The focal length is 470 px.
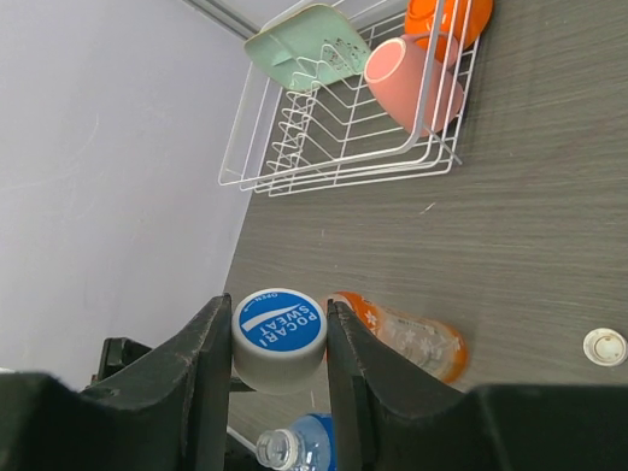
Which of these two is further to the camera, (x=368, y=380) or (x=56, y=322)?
(x=56, y=322)

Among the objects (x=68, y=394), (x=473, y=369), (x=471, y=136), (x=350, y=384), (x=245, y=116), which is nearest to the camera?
(x=68, y=394)

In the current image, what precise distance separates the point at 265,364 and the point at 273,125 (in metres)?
0.838

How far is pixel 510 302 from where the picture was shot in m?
0.473

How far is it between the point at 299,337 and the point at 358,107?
65.3cm

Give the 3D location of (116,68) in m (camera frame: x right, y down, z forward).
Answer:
(-0.348, -0.294, 0.819)

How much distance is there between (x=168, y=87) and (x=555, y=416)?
94.0cm

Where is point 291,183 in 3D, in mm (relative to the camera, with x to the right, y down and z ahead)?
(-41, -89, 821)

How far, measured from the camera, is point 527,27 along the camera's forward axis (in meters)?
0.564

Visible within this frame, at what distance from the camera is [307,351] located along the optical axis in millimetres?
97

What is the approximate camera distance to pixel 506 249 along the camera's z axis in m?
0.493

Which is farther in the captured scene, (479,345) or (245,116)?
(245,116)

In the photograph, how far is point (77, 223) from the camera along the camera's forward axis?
2.585 ft

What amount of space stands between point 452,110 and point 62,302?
68.0 centimetres

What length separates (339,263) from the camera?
674 mm

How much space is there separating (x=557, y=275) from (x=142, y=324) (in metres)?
0.701

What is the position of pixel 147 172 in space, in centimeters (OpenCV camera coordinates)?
(-30.8, -11.6, 86.1)

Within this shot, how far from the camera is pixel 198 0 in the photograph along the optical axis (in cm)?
89.1

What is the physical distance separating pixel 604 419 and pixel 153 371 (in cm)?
6.9

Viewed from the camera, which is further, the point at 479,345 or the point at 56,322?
the point at 56,322

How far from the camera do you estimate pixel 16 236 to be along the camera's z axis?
0.730 metres

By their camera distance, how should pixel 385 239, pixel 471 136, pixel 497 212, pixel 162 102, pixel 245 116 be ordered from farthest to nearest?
pixel 245 116 > pixel 162 102 > pixel 385 239 > pixel 471 136 > pixel 497 212

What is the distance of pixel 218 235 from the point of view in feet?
3.143
